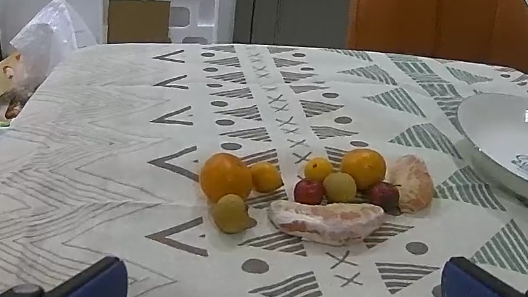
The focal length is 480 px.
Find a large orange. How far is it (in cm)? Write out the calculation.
Position in the image: (222, 175)
Opposite edges: (199, 179), (250, 174)
Size in pixels = √((250 − 199)² + (179 − 174)²) = 51 px
True size ≈ 4.0 cm
Distance from the camera = focal length × true size ÷ size in pixels = 480 × 4.0 ÷ 51 = 37.6 cm
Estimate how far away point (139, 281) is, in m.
0.289
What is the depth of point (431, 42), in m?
0.972
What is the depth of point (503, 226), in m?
0.379
